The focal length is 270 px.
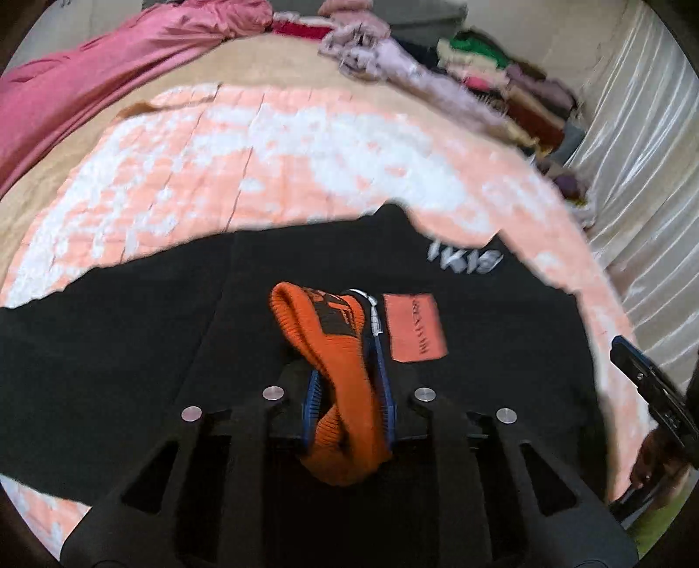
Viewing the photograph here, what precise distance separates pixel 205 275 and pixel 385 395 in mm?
119

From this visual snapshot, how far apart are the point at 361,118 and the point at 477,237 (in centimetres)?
25.0

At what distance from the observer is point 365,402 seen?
8.9cm

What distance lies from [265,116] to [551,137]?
183.9 centimetres

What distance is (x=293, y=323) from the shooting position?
107mm

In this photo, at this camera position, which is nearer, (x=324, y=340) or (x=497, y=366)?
(x=324, y=340)

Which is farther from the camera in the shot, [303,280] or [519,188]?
[519,188]

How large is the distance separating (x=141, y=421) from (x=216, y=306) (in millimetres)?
75

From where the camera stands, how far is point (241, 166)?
0.229 metres

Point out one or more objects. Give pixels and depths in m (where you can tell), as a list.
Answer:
- orange-and-black sock (337,363): 0.097 m
- black garment (131,350): 0.102 m
- white curtain (647,175)

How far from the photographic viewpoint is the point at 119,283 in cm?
11.6

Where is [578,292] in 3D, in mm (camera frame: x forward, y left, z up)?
(306, -357, -21)

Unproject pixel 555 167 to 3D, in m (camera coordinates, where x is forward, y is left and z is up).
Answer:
(1.137, -1.219, 0.655)

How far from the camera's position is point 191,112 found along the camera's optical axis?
269mm

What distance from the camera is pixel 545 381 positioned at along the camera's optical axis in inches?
6.82

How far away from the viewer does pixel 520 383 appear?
0.544ft

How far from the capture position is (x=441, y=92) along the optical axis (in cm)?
60.7

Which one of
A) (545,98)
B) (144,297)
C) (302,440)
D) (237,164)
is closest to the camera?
(302,440)
